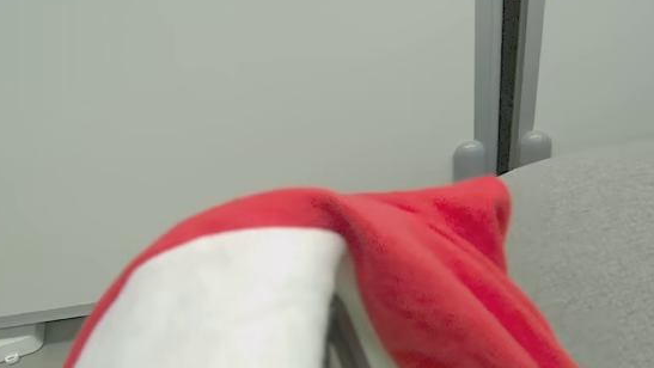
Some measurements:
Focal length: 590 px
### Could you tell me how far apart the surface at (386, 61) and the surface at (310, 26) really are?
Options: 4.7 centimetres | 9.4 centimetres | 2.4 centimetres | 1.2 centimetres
9.4 centimetres

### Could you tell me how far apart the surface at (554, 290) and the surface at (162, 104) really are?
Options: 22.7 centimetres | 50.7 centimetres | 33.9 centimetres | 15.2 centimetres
50.7 centimetres

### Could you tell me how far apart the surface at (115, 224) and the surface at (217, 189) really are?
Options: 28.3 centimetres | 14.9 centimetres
14.9 centimetres

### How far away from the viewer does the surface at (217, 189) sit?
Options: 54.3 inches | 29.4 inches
29.4 inches

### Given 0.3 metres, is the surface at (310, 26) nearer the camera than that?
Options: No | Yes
No

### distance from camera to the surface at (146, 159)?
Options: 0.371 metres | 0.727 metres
0.727 metres

